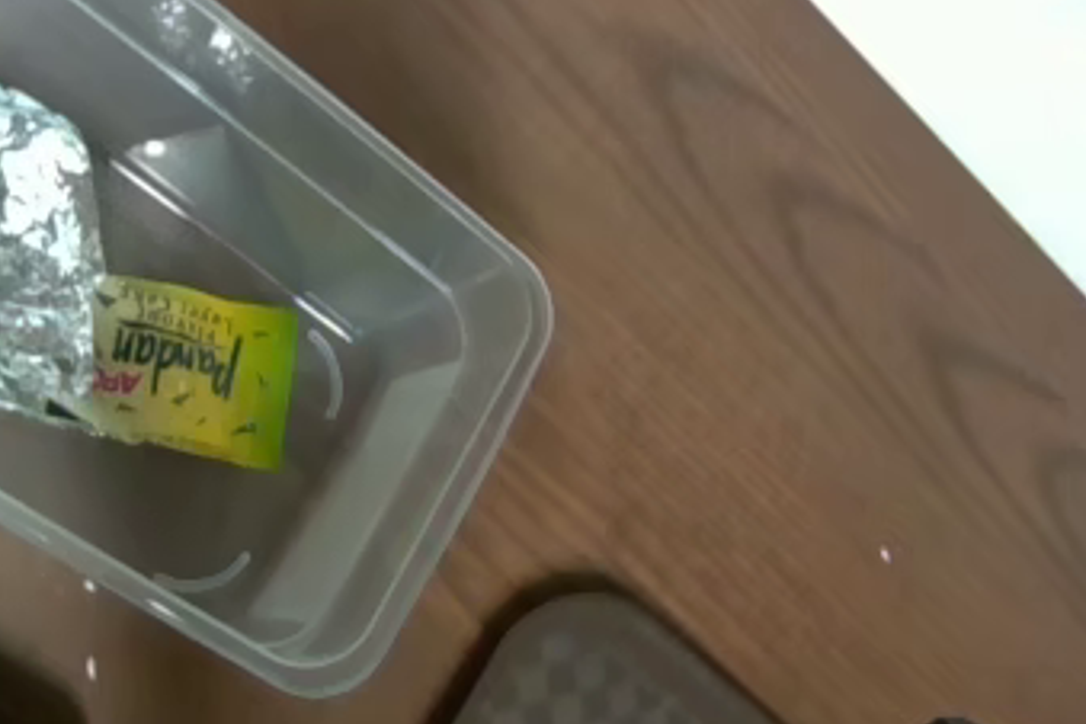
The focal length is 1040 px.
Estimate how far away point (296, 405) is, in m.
0.355
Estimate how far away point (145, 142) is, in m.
0.322
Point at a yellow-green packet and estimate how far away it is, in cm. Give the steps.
Pixel: (190, 347)
Edges: (97, 352), (288, 392)
Span in the image = sqrt((288 - 97)^2 + (392 - 352)^2) = 195 px
True span: about 6.3 cm
Distance from the camera = focal length * true span / span in the image = 1040 * 6.3 / 195 = 33.6 cm
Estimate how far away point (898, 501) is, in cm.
47.2
